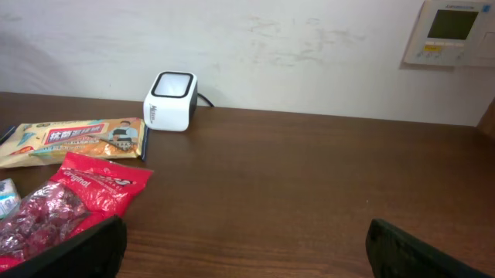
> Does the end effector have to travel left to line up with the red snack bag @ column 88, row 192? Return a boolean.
true
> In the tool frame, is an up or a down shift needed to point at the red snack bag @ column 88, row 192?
down
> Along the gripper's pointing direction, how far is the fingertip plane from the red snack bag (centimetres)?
15.6 cm
